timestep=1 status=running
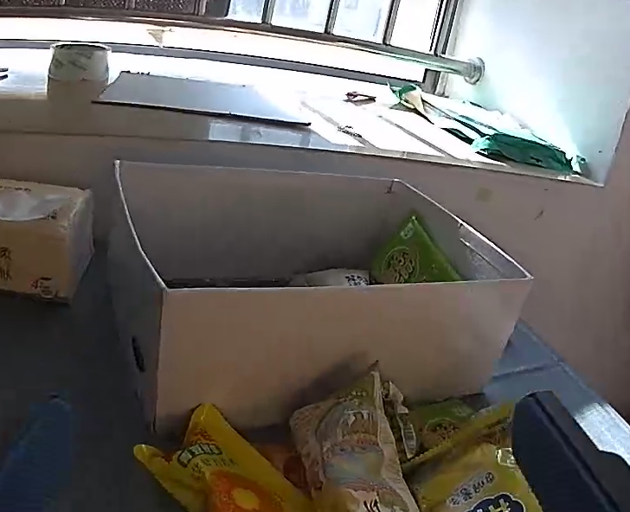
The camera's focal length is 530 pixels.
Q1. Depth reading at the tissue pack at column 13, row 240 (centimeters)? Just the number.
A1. 39.2

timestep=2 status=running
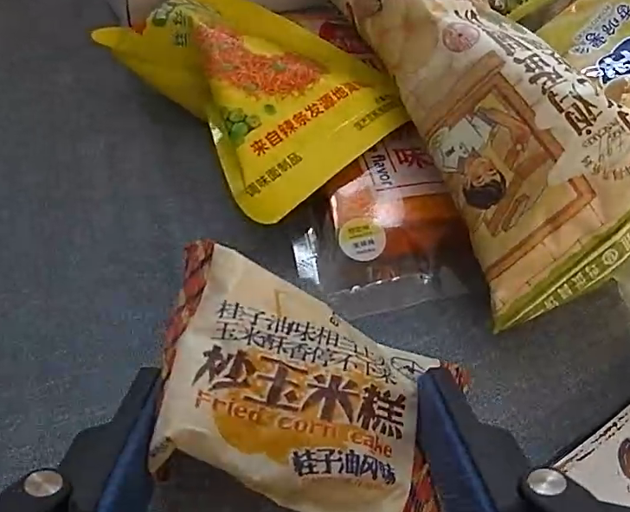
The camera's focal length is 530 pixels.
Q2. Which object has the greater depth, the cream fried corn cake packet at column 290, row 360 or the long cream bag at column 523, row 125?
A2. long cream bag

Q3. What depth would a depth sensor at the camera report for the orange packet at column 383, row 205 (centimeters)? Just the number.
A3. 15.8

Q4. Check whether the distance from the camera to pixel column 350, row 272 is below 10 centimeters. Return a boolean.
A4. false

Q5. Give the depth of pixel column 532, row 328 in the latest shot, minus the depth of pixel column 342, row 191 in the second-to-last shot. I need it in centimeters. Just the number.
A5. -37.9

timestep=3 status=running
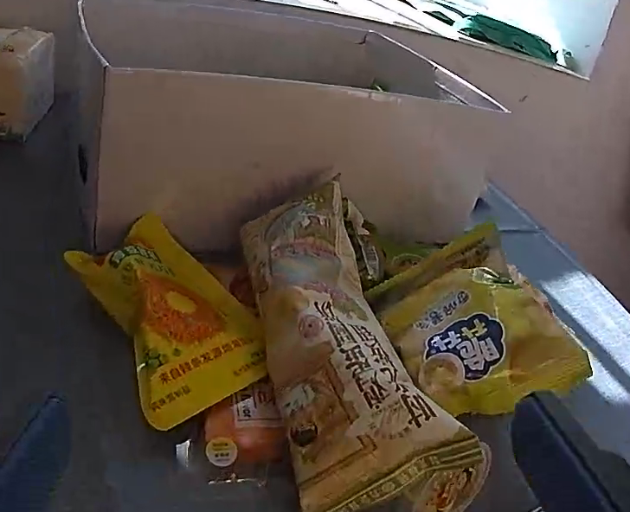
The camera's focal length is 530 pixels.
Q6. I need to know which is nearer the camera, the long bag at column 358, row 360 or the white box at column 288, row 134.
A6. long bag

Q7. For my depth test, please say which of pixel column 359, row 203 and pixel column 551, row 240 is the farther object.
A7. pixel column 551, row 240

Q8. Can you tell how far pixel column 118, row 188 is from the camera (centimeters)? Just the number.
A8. 29.2

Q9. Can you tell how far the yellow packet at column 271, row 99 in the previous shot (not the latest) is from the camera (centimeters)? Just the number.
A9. 16.1

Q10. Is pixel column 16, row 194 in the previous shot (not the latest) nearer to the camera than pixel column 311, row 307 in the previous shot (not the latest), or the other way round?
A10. pixel column 311, row 307 in the previous shot (not the latest)

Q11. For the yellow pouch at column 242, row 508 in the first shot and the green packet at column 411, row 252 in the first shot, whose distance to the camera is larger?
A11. green packet

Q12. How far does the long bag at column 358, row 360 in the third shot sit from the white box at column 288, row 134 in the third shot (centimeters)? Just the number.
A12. 15.4

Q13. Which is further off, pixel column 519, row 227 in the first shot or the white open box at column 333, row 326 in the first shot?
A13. pixel column 519, row 227 in the first shot

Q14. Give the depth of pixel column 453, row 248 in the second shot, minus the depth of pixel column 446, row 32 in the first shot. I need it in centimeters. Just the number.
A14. -97.1

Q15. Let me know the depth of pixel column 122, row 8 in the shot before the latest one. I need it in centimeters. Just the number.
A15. 22.3

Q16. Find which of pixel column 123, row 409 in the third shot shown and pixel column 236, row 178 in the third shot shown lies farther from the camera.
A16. pixel column 236, row 178 in the third shot shown

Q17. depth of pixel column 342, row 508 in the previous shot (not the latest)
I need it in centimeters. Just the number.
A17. 10.1

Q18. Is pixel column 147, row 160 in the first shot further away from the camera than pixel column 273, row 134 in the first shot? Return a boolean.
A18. false

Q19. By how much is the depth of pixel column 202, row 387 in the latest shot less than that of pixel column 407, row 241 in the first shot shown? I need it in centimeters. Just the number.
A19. 29.8

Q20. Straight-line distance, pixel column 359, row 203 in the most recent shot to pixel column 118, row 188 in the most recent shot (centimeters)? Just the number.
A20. 16.2

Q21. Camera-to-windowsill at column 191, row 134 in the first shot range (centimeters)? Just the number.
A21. 55.3

